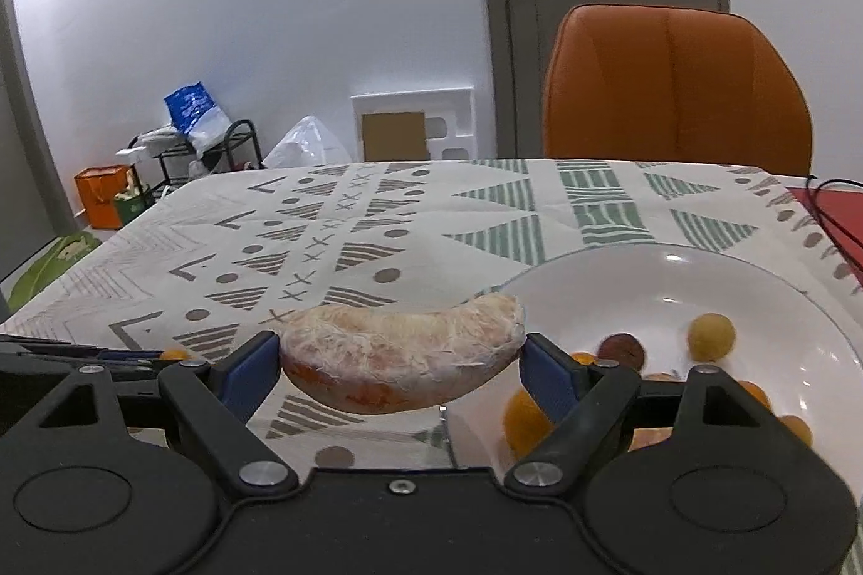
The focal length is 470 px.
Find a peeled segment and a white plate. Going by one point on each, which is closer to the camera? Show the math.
Peeled segment: at (358, 360), depth ≈ 11.8 cm
White plate: at (644, 289), depth ≈ 23.6 cm
Depths: 11.8 < 23.6
Closer: peeled segment
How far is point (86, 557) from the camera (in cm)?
3.3
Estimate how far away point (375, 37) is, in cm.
160.9
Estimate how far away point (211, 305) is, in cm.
30.8
